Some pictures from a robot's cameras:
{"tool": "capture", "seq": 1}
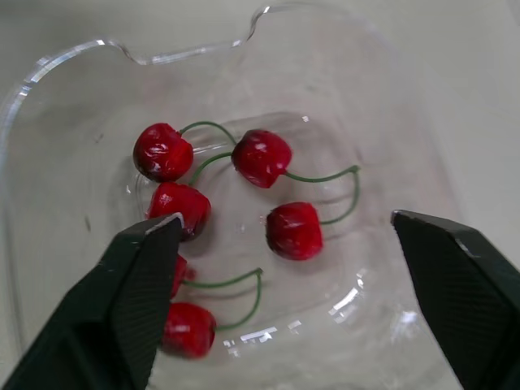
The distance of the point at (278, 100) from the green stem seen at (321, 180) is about 56 mm.
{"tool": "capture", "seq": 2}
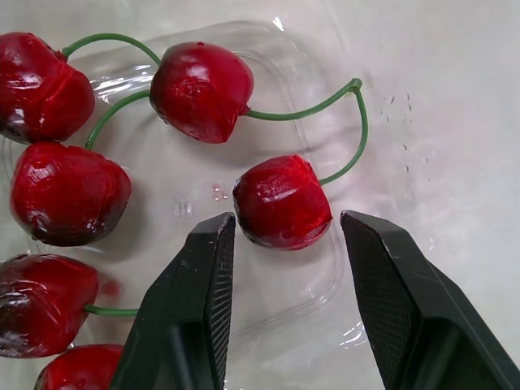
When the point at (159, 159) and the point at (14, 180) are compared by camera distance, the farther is the point at (159, 159).
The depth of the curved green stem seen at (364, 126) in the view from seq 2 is 119 mm.
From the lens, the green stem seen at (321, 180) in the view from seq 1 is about 187 mm away.
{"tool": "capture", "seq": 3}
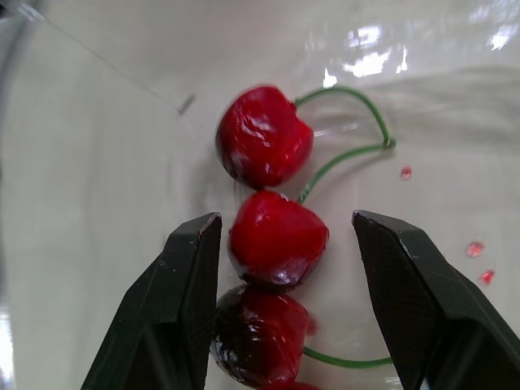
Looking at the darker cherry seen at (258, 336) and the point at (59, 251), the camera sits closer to the darker cherry seen at (258, 336).
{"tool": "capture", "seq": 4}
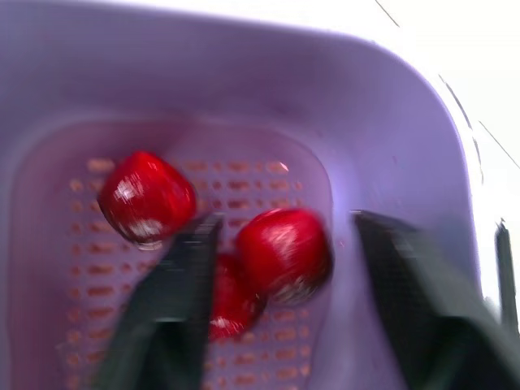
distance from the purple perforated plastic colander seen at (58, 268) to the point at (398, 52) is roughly 128 mm
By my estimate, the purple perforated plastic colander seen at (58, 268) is 111 mm from the camera.
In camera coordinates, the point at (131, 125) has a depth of 115 mm.
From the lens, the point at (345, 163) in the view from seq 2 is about 118 mm away.
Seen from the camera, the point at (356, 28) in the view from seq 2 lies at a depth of 121 mm.
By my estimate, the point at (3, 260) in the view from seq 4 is 107 mm from the camera.
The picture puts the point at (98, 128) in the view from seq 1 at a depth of 187 mm.
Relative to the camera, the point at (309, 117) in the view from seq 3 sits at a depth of 116 mm.
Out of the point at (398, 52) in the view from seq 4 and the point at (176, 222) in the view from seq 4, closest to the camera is the point at (398, 52) in the view from seq 4.
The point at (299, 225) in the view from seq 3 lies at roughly 95 mm from the camera.
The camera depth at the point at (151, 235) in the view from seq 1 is 76 mm.
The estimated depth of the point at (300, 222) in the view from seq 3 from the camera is 96 mm.
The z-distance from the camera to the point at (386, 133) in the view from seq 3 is 110 mm.
